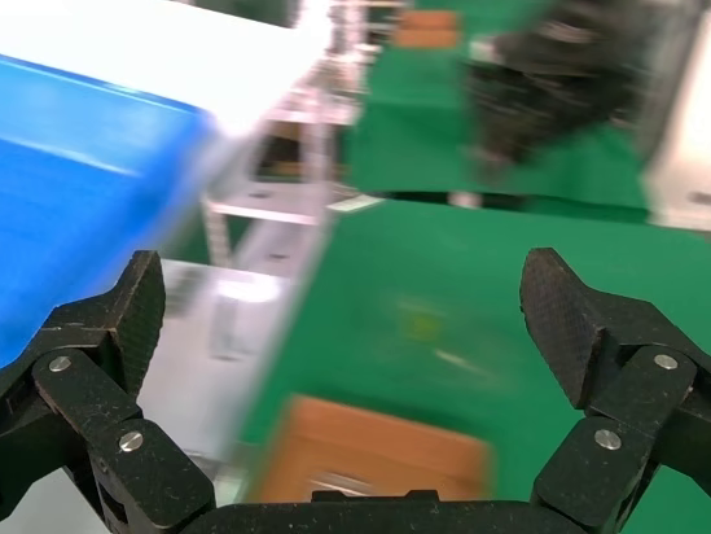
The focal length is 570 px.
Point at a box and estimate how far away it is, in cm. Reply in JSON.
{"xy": [351, 450], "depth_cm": 54.9}
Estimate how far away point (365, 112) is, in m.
1.324
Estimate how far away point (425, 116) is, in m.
1.295
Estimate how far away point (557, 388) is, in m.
0.598
